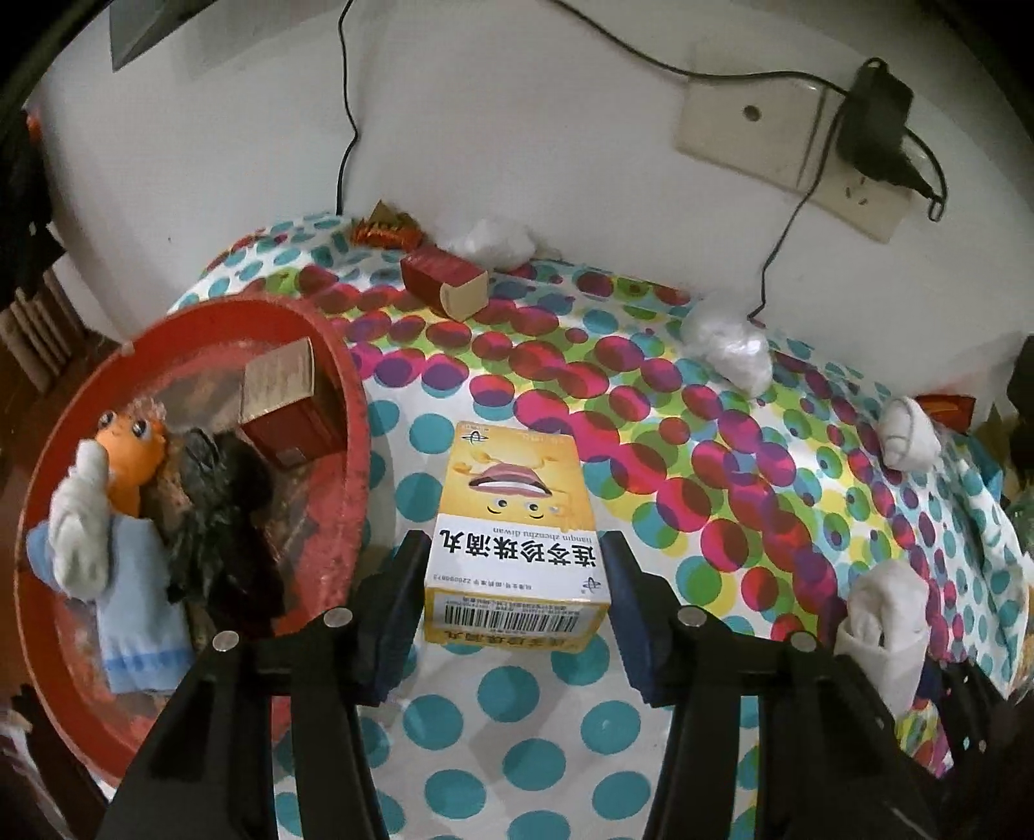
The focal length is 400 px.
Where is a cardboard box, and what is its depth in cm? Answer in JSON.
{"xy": [515, 567], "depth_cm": 9.8}
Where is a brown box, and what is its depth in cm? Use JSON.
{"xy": [292, 412], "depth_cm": 16.3}
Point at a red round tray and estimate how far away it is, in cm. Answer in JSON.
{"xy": [310, 494], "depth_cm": 18.3}
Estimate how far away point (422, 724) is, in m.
0.128
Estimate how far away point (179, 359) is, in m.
0.235
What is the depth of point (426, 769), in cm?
11.6
